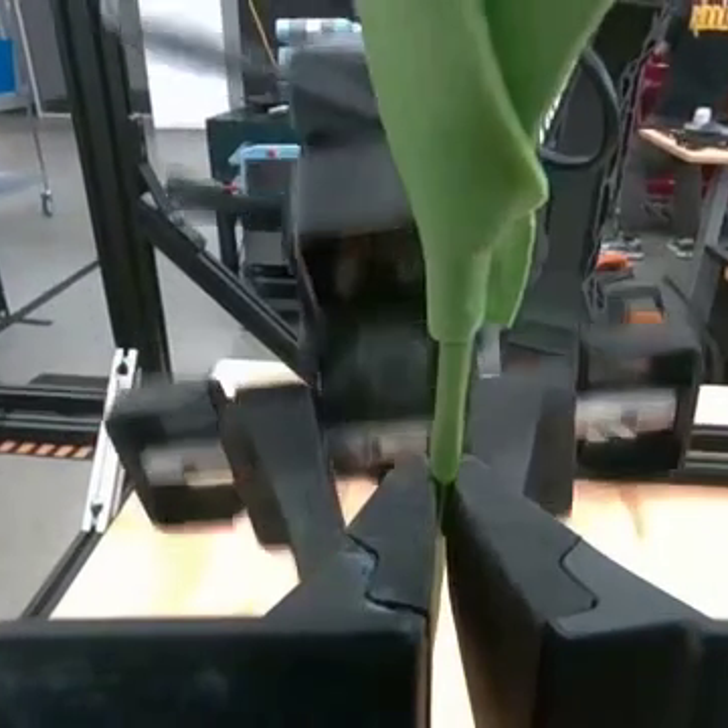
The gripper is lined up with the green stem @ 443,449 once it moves 0.1 cm left and 0.9 cm up.
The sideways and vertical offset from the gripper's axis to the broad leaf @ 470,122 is 0.0 cm right and 5.6 cm up.
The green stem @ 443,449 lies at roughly 9.9 cm from the camera.
